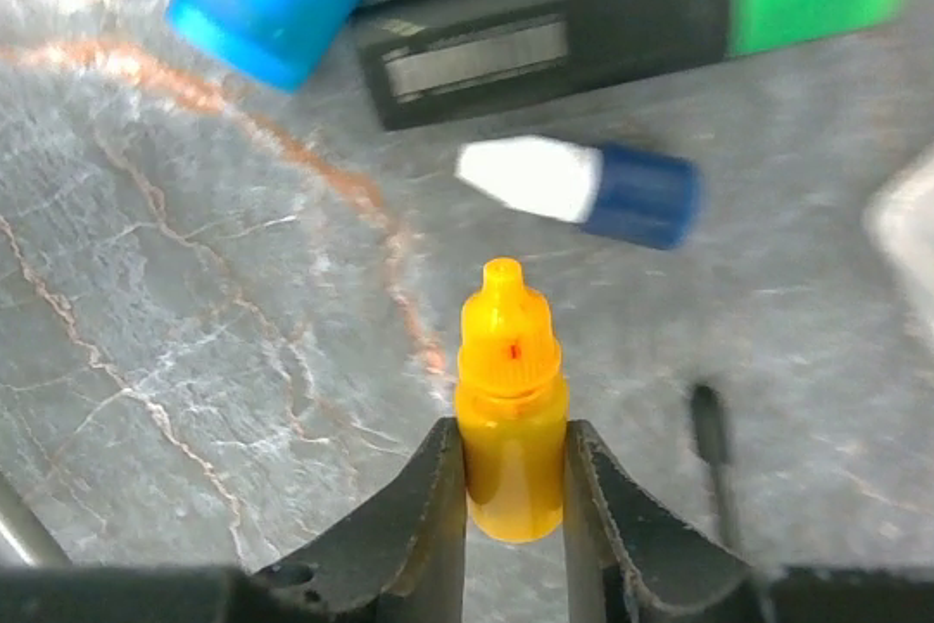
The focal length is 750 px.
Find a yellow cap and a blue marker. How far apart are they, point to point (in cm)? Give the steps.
Yellow cap: at (510, 354), depth ≈ 12.0 cm
Blue marker: at (622, 190), depth ≈ 16.6 cm
Offset in the image plane ≈ 4.3 cm
Depth offset = 16.6 - 12.0 = 4.6 cm
Total distance = sqrt(offset in the image plane^2 + depth offset^2) = sqrt(4.3^2 + 4.6^2) = 6.3 cm
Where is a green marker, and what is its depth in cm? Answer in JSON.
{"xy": [653, 4], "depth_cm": 14.4}
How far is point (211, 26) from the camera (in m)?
0.132
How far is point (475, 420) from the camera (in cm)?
12.5
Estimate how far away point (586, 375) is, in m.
0.218
